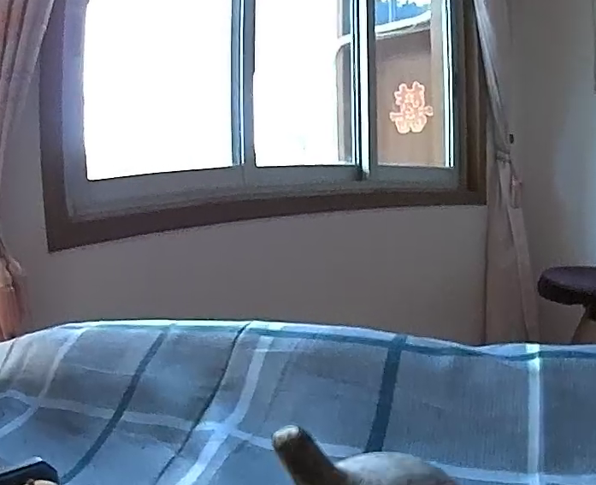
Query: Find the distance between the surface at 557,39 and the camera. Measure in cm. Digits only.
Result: 223.4
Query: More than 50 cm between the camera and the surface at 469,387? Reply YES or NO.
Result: NO.
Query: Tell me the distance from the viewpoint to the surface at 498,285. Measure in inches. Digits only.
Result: 91.0
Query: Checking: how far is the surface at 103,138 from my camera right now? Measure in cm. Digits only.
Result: 132.2
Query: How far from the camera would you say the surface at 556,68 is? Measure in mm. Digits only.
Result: 2263
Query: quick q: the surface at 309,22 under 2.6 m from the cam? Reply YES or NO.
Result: YES.
